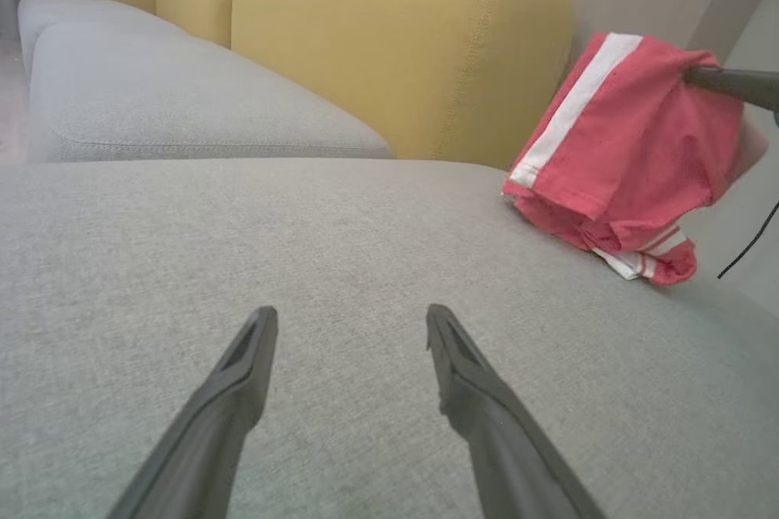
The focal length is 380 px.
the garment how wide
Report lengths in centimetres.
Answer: 15.6 centimeters.
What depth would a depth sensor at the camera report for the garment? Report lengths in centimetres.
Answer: 29.7 centimeters.
